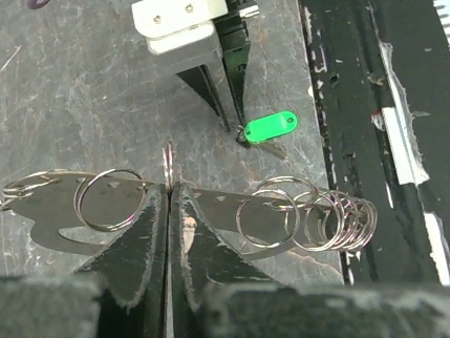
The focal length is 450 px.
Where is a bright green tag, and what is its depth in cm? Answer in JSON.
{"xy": [265, 128], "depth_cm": 41.6}
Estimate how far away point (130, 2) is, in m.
0.573
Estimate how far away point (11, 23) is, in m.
0.655
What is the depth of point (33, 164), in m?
0.513
